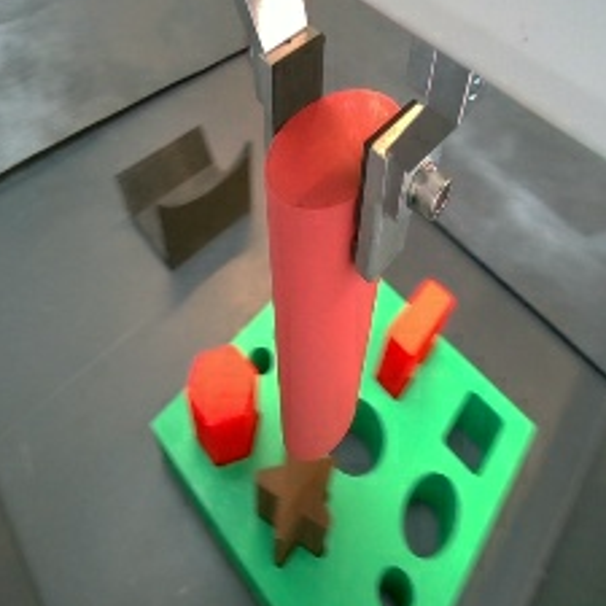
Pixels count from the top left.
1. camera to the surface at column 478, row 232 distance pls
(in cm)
51.4cm
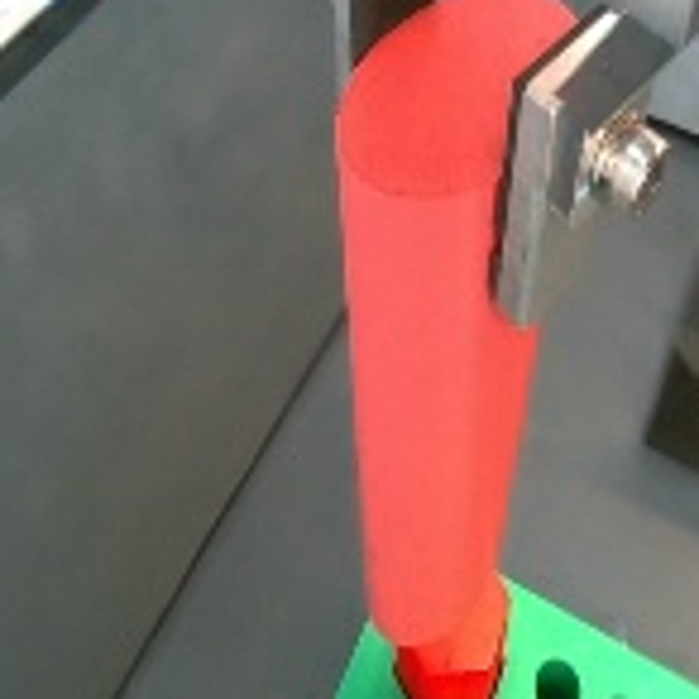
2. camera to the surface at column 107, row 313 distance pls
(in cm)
42.6cm
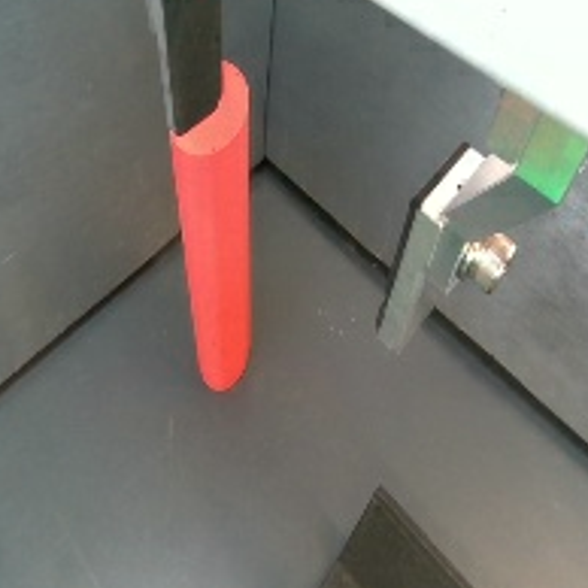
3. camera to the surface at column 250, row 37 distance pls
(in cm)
39.7cm
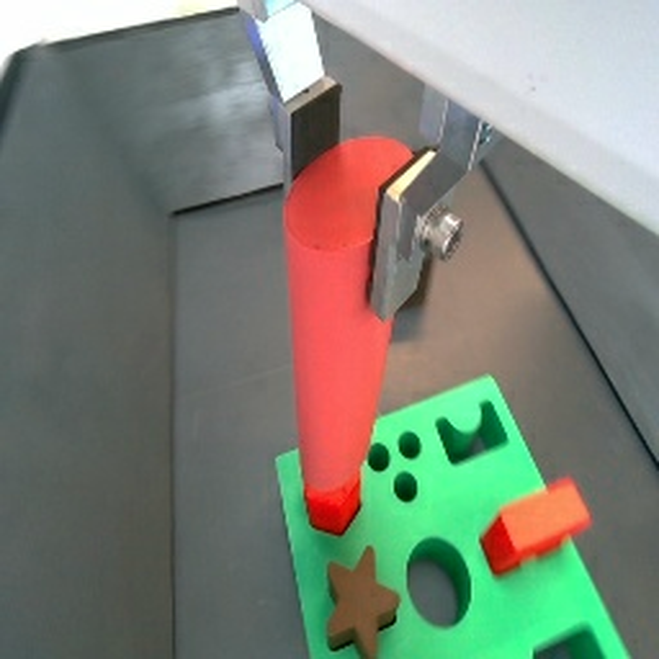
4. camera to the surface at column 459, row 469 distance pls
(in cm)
37.0cm
